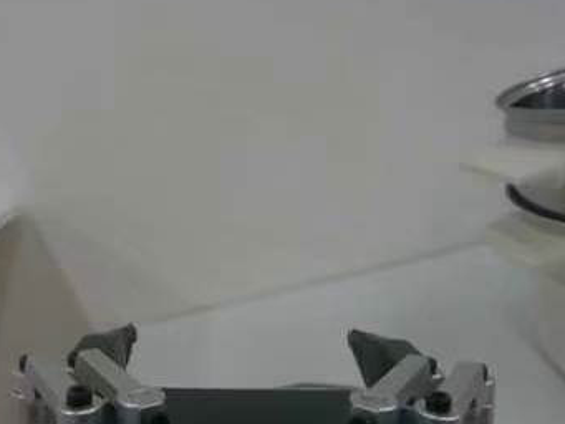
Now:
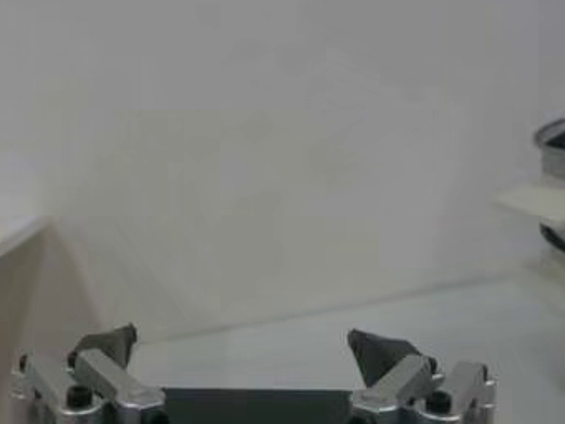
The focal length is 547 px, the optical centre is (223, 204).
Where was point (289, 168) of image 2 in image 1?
[260, 143]
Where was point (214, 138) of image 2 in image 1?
[184, 116]
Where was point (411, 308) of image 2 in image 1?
[387, 277]
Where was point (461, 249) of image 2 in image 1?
[434, 217]
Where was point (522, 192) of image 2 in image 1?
[485, 153]
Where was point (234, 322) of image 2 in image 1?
[213, 300]
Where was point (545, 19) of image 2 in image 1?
out of view
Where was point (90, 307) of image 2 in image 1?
[69, 291]
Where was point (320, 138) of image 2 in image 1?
[290, 112]
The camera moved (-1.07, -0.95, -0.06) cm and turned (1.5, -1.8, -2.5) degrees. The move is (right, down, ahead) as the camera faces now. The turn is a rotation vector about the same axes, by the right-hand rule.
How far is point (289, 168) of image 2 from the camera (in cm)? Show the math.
In image 1: (260, 143)
Lens distortion: small
Corrected for the turn = (260, 143) rotated by (-1.5, 1.8, 2.5) degrees = (280, 159)
Disparity in x = 280 − 289 = -9 px, too small to triangulate
Estimated depth ≈ 67.4 cm
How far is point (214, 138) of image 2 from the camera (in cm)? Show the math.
In image 1: (184, 116)
Lens distortion: small
Corrected for the turn = (184, 116) rotated by (-1.5, 1.8, 2.5) degrees = (205, 130)
Disparity in x = 205 − 214 = -9 px, too small to triangulate
Estimated depth ≈ 67.1 cm
